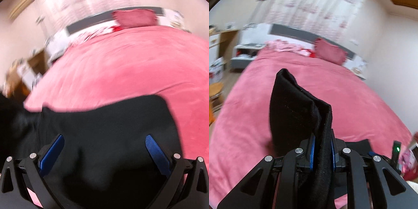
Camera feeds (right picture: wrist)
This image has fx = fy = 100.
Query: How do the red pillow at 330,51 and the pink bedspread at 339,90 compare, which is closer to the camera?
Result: The pink bedspread.
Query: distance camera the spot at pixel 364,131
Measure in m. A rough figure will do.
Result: 0.50 metres.
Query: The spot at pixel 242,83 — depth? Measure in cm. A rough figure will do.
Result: 45 centimetres.
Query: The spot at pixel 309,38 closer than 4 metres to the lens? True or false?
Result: True.
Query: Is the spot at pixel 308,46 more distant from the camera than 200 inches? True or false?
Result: False.
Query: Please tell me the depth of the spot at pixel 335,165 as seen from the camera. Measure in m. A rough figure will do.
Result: 0.06 metres.
